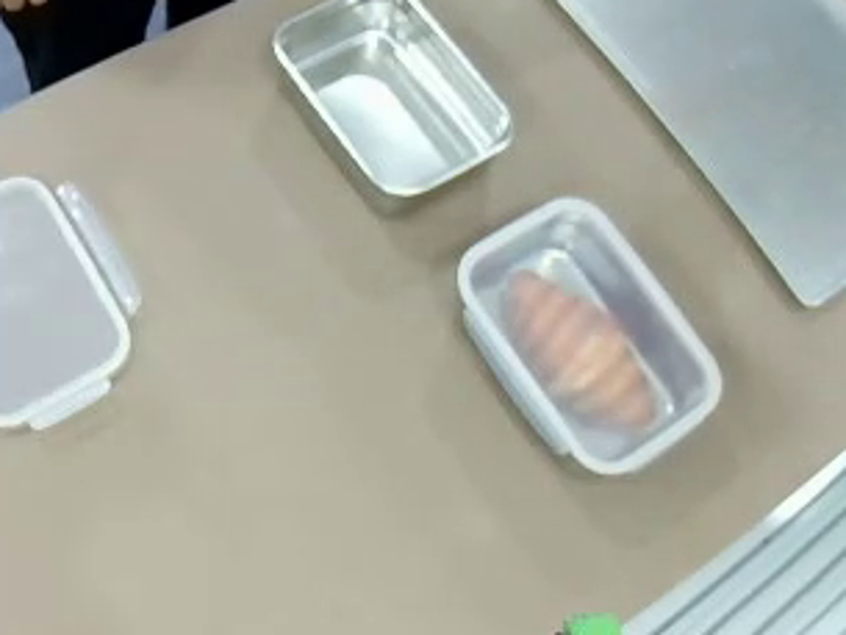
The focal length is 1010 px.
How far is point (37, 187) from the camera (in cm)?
76.2
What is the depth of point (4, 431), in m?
0.706
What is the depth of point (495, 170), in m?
0.790
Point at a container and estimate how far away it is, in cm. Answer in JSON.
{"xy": [406, 115], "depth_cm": 80.3}
